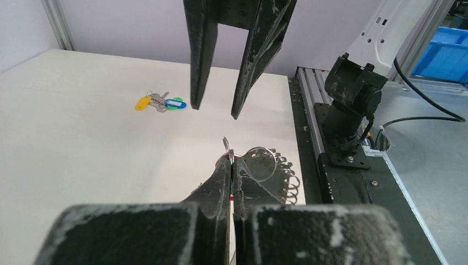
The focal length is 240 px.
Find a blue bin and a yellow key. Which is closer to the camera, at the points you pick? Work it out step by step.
Blue bin: at (442, 64), depth ≈ 71.3 cm
Yellow key: at (143, 101), depth ≈ 52.0 cm
Depths: 52.0 < 71.3
Answer: yellow key
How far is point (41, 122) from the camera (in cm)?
44.1
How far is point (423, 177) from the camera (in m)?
0.413
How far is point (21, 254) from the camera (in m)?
0.267
